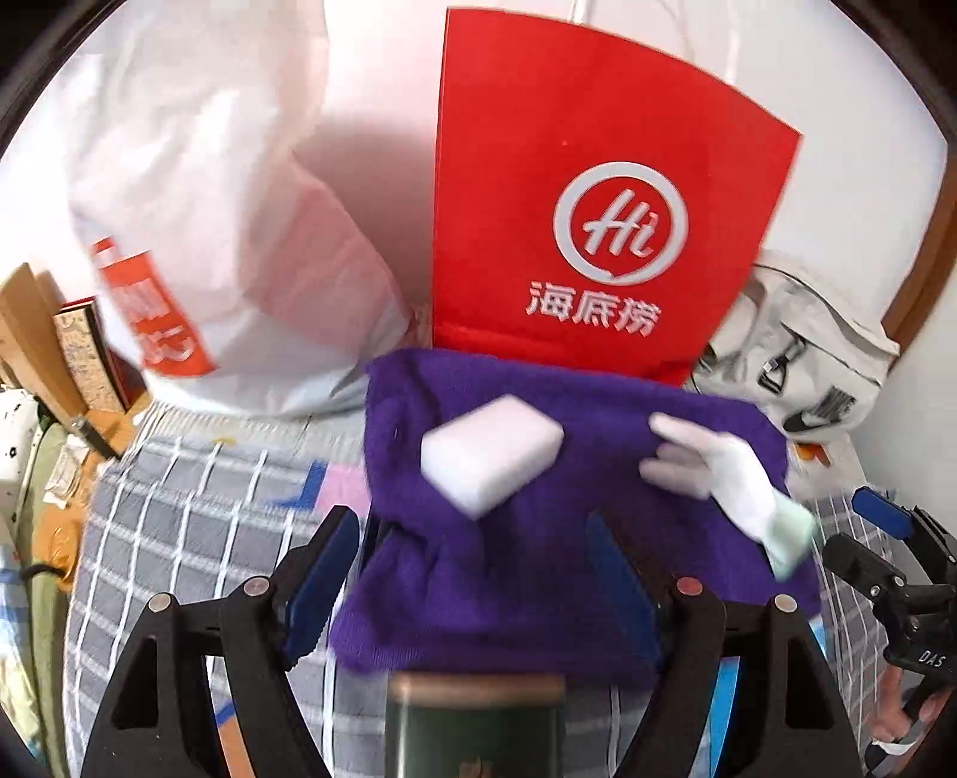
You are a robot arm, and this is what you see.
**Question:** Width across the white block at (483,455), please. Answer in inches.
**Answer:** 2.2in

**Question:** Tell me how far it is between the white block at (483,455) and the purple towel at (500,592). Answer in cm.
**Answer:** 8.2cm

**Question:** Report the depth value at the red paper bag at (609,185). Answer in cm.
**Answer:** 16.8cm

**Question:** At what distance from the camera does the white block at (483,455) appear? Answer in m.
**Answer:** 0.211m

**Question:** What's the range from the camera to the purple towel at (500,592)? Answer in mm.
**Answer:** 197mm

